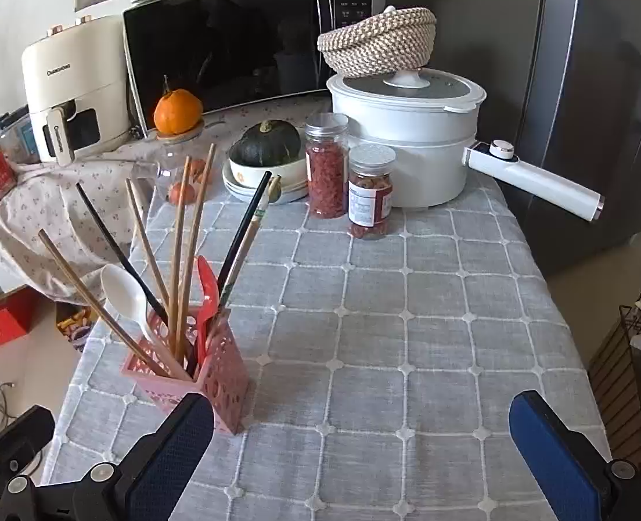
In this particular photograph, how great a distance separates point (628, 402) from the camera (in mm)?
371

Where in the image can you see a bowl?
[256, 174]

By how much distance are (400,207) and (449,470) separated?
0.378 meters

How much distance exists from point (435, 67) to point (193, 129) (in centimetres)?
53.4

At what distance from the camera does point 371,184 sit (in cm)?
42.6

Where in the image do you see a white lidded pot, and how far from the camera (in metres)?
[406, 140], 0.434 metres

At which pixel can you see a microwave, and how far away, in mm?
(244,41), 536 mm

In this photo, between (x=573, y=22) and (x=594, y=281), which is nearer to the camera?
(x=573, y=22)

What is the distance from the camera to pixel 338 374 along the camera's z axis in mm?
335

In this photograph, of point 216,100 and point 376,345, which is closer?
point 376,345

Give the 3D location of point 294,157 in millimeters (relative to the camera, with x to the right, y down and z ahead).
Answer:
(-43, -159, 539)

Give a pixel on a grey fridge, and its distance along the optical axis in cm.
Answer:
[605, 59], 39.1 cm

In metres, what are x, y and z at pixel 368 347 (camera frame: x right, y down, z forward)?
(0.049, 0.089, 0.355)

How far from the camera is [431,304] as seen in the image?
39.0 cm

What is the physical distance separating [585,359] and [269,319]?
2.258 feet

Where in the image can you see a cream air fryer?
(75, 87)

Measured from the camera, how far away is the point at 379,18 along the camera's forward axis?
37.9 centimetres

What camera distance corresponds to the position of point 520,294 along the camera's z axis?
38.5 centimetres

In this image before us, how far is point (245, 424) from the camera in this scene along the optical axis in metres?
0.302

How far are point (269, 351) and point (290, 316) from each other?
0.163ft

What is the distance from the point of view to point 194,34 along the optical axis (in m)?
0.495
